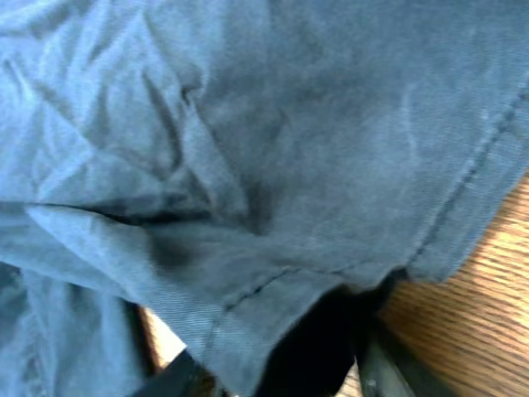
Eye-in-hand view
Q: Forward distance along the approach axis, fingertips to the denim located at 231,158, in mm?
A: roughly 49 mm
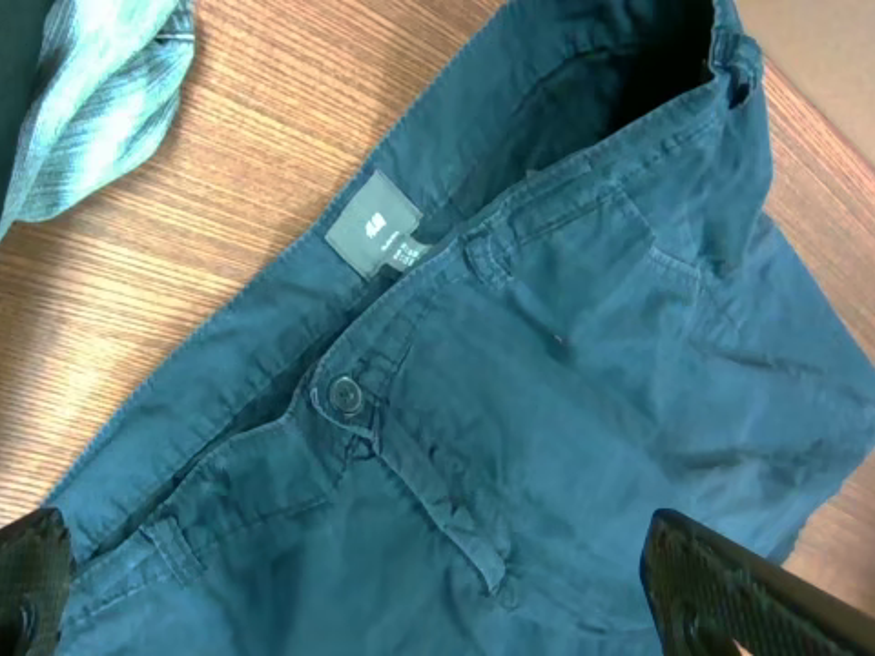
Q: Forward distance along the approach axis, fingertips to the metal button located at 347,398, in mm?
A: roughly 135 mm
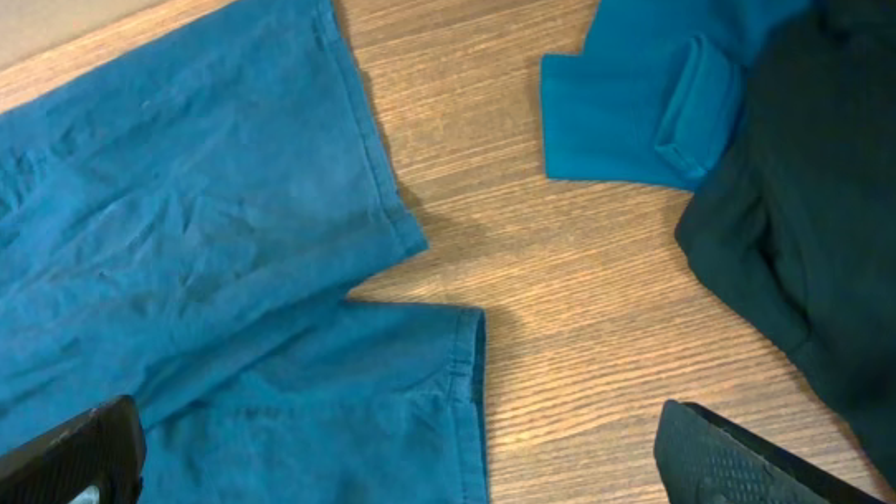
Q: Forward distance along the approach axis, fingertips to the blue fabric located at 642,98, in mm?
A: roughly 236 mm
